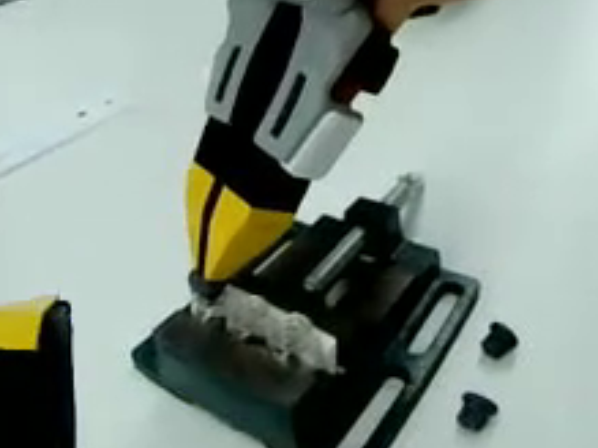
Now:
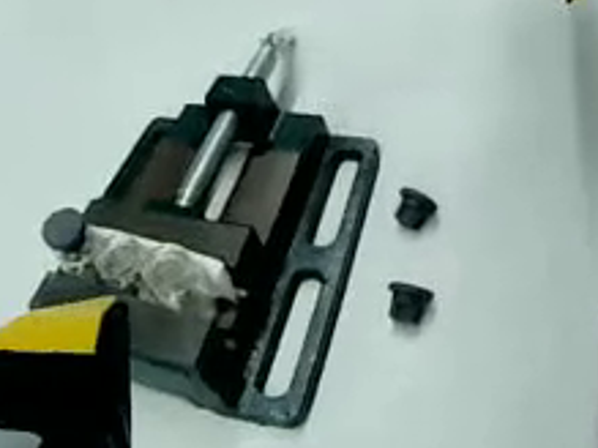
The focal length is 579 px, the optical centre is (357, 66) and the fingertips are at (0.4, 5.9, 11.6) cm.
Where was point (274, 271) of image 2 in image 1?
[371, 361]
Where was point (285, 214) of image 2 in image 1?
[390, 319]
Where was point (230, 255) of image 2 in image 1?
[341, 337]
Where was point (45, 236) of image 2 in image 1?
[189, 281]
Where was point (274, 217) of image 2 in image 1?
[380, 319]
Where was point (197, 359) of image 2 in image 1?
[291, 413]
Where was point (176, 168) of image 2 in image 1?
[306, 261]
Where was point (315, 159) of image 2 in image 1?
[424, 284]
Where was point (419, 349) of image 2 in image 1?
out of view
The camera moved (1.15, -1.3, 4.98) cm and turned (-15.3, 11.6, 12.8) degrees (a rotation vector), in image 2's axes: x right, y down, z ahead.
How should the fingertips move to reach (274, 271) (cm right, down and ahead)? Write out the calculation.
In image 1: (371, 361)
Lens distortion: too large to triangulate
Estimated depth ≈ 22.9 cm
Right of the camera ≈ -3.5 cm
Down from the camera ≈ 8.6 cm
Offset = (right, down, depth) - fingertips = (-3.5, 8.6, 22.9) - (0.4, 5.9, 11.6) = (-3.9, 2.7, 11.3) cm
Would the fingertips close on that exact spot? no
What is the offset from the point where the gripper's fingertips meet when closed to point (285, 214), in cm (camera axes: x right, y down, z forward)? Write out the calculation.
In image 1: (390, 319)
Lens distortion: too large to triangulate
Estimated depth ≈ 24.4 cm
Right of the camera ≈ -3.1 cm
Down from the camera ≈ 6.4 cm
Offset = (right, down, depth) - fingertips = (-3.1, 6.4, 24.4) - (0.4, 5.9, 11.6) = (-3.5, 0.5, 12.8) cm
Would the fingertips close on that exact spot? no
